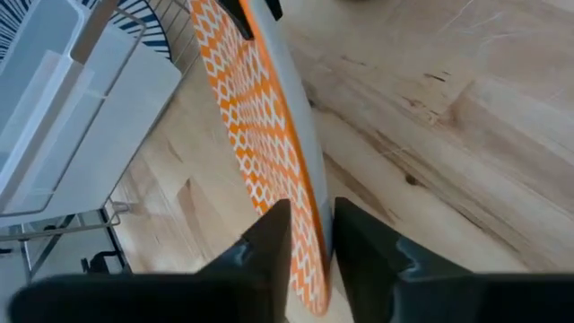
Prompt: Work out how far the spot at pixel (x=540, y=92) is from the camera's viewpoint.
A. 17 centimetres B. 68 centimetres C. 27 centimetres D. 43 centimetres
Response: A

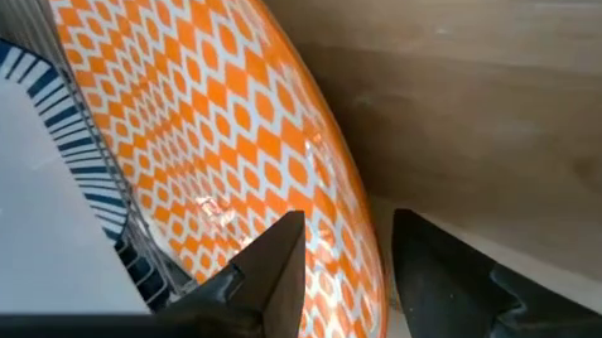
Prompt: Work out how far the spot at pixel (x=432, y=10) is from the camera's viewpoint.
A. 2 centimetres B. 8 centimetres C. 4 centimetres D. 16 centimetres
Response: B

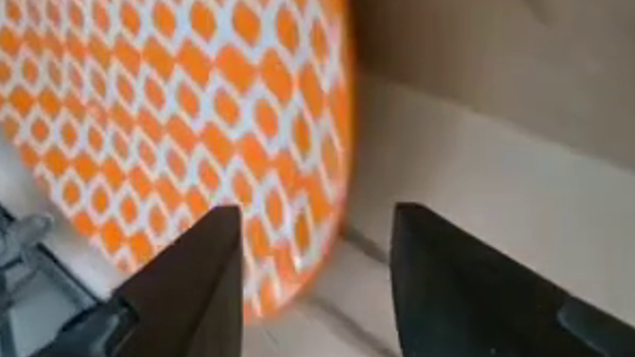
Prompt: Work out how far the spot at pixel (x=336, y=166) is from the camera's viewpoint.
A. 14 centimetres B. 8 centimetres
Response: A

